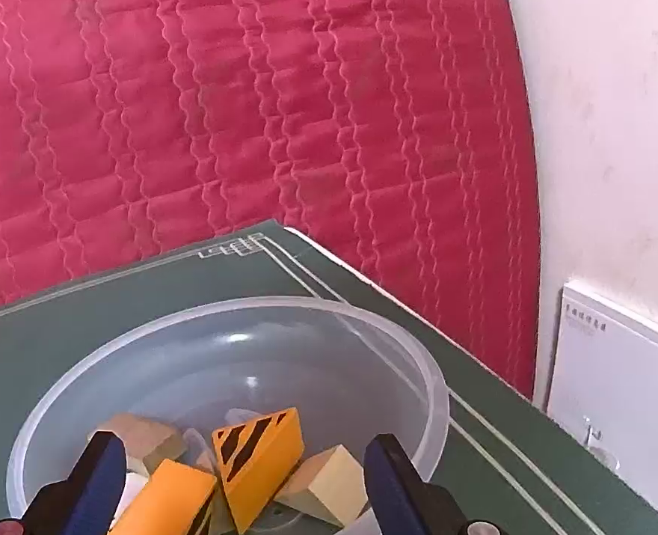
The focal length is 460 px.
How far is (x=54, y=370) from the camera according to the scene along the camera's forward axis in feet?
1.05

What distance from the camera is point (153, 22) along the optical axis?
0.49 metres

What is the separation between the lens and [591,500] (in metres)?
0.17

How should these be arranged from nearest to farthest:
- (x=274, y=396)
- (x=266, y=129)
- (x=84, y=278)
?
1. (x=274, y=396)
2. (x=84, y=278)
3. (x=266, y=129)

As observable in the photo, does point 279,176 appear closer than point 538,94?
Yes

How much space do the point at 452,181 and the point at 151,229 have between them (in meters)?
0.45

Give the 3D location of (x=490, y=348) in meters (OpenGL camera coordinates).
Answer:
(0.306, -0.142, -0.820)

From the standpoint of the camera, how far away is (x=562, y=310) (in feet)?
2.65

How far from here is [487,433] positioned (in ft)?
0.72

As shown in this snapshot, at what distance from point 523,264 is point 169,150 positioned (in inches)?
24.94

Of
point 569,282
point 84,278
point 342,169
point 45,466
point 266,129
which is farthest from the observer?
point 569,282

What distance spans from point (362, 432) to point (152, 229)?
1.399 ft

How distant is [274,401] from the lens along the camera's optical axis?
262 mm

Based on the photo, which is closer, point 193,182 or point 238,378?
point 238,378

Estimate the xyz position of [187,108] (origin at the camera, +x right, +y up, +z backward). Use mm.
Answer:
(-168, 202, -532)

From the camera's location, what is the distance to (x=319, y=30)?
569 mm

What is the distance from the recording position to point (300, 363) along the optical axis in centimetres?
29.0

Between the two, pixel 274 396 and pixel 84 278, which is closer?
pixel 274 396

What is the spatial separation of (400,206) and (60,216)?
0.47m

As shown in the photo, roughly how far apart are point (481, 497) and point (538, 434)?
5.2 centimetres

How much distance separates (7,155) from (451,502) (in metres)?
0.59

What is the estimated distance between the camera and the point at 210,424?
0.795 ft

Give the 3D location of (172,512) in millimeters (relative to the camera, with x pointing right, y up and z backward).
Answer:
(-57, -94, -151)
